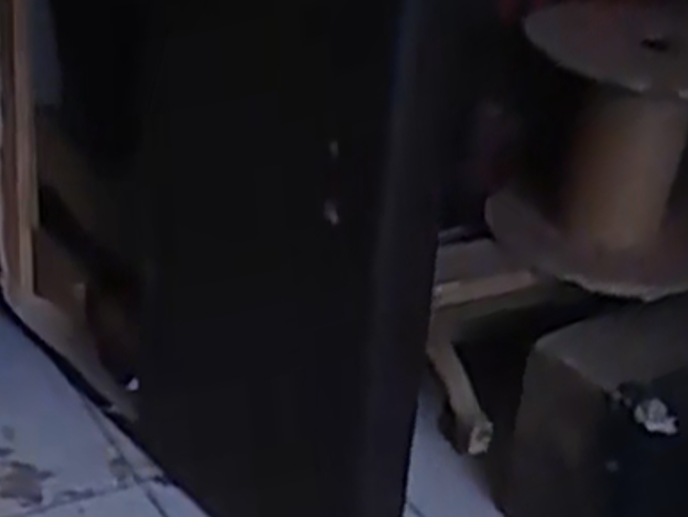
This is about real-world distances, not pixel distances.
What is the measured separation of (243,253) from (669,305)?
505 mm

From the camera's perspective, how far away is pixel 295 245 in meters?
1.506

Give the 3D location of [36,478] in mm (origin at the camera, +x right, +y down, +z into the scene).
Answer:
(-404, 290, 1636)

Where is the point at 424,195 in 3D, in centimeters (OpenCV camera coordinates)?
(8.2, -6.5, 131.7)

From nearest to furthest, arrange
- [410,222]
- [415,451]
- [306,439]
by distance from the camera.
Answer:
[410,222]
[415,451]
[306,439]

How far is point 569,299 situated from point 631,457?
7.79 inches

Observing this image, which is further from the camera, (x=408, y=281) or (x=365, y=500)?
(x=365, y=500)

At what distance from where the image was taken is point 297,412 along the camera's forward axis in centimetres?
166.2

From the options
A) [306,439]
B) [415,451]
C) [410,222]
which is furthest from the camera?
[306,439]

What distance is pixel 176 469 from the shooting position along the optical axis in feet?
5.628

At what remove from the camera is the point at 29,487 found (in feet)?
5.297

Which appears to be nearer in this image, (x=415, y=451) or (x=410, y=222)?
(x=410, y=222)

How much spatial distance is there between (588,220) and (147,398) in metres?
0.606

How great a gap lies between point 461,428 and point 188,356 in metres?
0.464

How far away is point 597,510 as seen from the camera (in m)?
1.542

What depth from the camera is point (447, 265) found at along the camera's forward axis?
150.8 centimetres

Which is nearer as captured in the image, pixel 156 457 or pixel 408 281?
pixel 408 281

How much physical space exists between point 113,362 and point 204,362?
129mm

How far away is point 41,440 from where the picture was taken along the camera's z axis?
166.8 centimetres

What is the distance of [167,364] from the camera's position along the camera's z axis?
5.351 feet

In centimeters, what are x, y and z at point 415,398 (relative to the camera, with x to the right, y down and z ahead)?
(8.5, 16.8, 154.0)

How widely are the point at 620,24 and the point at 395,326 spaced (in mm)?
460

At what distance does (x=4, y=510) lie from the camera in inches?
61.53
